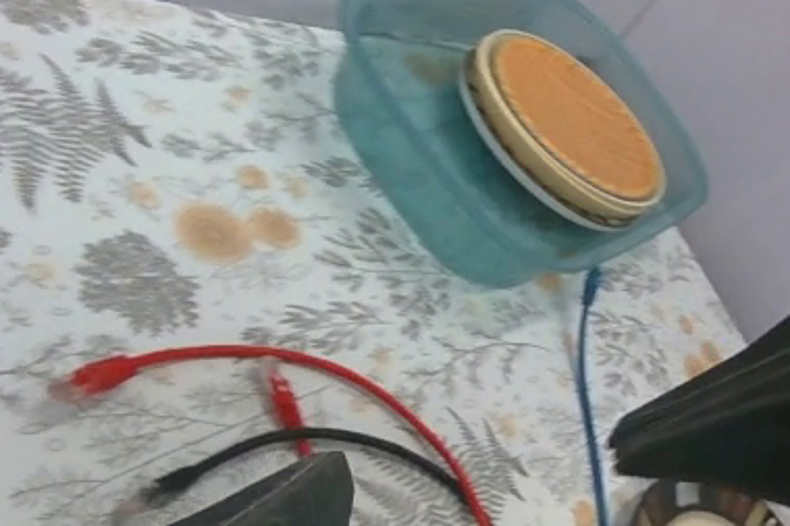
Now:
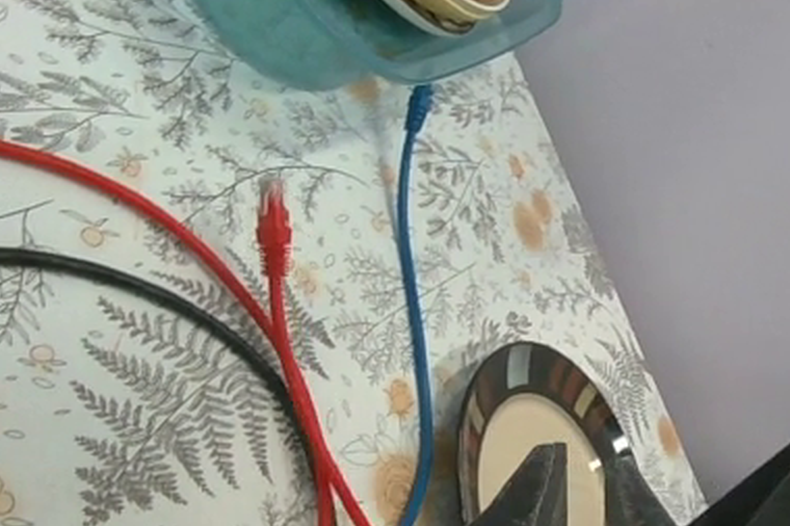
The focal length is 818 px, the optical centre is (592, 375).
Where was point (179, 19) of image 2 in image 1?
[414, 254]
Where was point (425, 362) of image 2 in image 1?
[603, 487]
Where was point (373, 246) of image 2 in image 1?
[558, 398]
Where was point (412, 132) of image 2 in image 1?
[587, 306]
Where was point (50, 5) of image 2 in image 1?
[334, 259]
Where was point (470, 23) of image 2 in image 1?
[632, 217]
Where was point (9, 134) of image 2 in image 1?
[310, 344]
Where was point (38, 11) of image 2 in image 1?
[327, 264]
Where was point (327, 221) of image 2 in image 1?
[521, 382]
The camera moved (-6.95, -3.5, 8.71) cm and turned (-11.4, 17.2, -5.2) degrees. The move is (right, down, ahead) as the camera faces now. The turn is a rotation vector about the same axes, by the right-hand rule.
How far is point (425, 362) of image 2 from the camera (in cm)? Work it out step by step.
Match in image 1: (603, 487)
Lens distortion: small
With the camera's turn undone = (603, 487) rotated by (11.4, -17.2, 5.2) degrees = (348, 313)
Parallax in x = 348 - 425 = -77 px
Pixels from centre = 348 - 592 = -244 px
Depth = (focal length * move right - pixels from centre * move ahead) / parallax = (818 * (-6.95) - (-244) * 8.71) / (-77) = (-5685.1 - (-2125.24)) / (-77) = -3559.86 / (-77) = 46.2 cm
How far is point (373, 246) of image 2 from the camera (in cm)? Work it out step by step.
Match in image 1: (558, 398)
Lens distortion: small
With the camera's turn undone = (558, 398) rotated by (11.4, -17.2, 5.2) degrees = (304, 214)
Parallax in x = 304 - 373 = -69 px
Pixels from centre = 304 - 592 = -288 px
Depth = (focal length * move right - pixels from centre * move ahead) / parallax = (818 * (-6.95) - (-288) * 8.71) / (-69) = (-5685.1 - (-2508.48)) / (-69) = -3176.62 / (-69) = 46.0 cm
